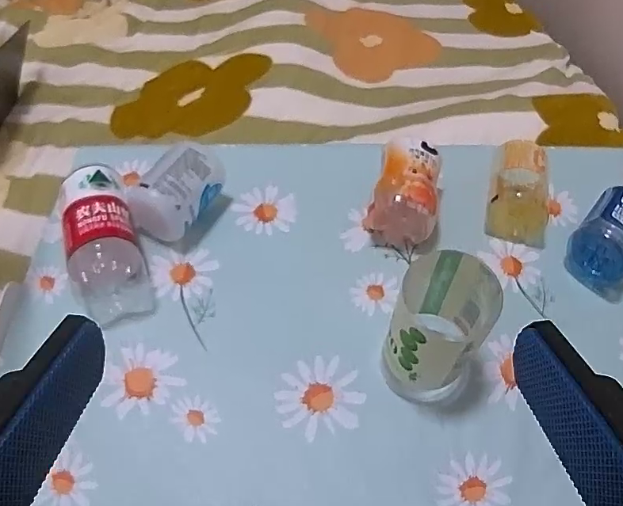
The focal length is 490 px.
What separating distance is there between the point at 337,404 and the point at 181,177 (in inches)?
8.57

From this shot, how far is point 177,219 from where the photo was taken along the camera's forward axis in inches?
15.28

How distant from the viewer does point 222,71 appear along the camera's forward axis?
2.791ft

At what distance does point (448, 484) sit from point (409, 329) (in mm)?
124

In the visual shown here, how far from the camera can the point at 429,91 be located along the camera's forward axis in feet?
2.78

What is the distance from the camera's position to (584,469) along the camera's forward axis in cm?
7.9

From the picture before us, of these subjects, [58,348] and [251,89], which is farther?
[251,89]

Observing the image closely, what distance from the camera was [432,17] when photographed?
1015mm

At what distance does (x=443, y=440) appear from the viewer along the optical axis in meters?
0.32

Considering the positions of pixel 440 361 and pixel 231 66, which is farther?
pixel 231 66

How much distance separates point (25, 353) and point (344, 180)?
12.93 inches

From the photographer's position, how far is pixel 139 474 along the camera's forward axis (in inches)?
11.80

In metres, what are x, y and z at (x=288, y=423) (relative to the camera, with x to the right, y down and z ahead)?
(-0.016, 0.121, 0.330)

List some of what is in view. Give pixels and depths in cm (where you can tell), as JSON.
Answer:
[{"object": "pale green labelled cup", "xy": [440, 325]}, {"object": "flowered quilt", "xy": [236, 70], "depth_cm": 84.5}, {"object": "red-labelled bottle", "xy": [101, 237], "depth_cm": 34.9}, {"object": "white-blue cup", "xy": [185, 193], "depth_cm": 38.9}, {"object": "daisy-print table", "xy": [284, 458], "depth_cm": 31.4}]

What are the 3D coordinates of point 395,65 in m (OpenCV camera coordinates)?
(0.169, -0.368, 0.906)

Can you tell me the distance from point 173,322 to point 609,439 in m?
0.34

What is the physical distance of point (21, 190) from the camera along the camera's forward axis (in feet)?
2.29
